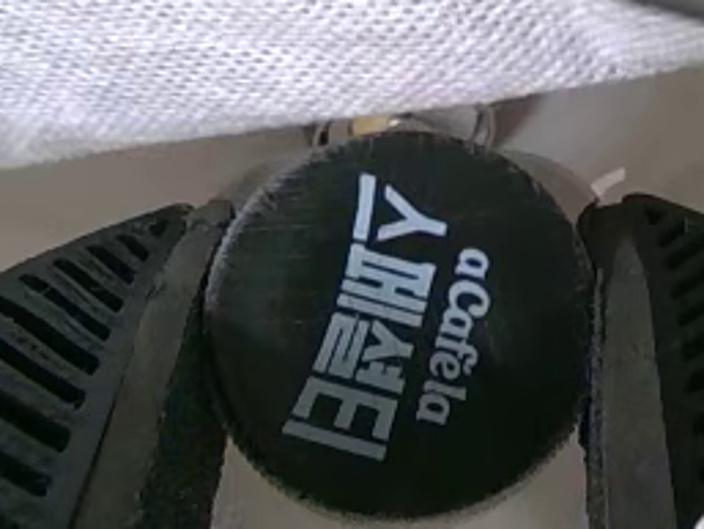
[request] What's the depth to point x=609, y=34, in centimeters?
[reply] About 9.4 centimeters.
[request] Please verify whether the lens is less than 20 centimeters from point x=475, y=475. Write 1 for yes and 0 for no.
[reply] 1
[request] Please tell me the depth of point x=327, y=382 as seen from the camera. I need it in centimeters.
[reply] About 10.2 centimeters.
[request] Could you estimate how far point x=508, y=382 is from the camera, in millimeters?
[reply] About 101 millimeters.
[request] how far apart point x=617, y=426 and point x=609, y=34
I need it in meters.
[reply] About 0.036 meters.
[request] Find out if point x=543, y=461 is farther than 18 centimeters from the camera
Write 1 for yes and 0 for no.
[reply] 0
